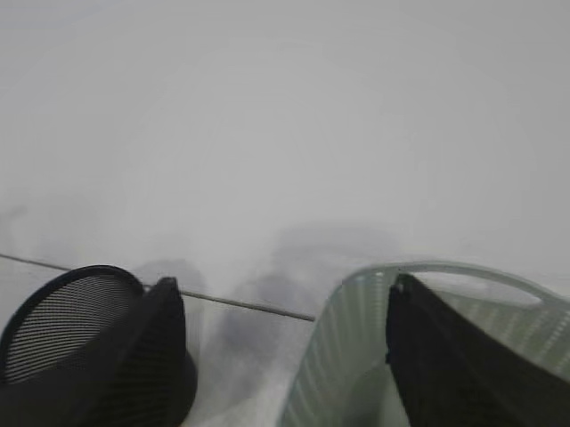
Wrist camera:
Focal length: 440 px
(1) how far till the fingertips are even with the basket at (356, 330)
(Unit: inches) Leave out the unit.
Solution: 4.6
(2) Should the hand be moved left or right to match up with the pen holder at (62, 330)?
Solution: left
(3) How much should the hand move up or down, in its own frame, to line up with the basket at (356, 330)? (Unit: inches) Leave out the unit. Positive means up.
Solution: -4.7
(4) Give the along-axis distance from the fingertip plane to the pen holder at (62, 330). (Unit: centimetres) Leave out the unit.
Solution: 12.3
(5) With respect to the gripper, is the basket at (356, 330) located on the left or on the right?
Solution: right
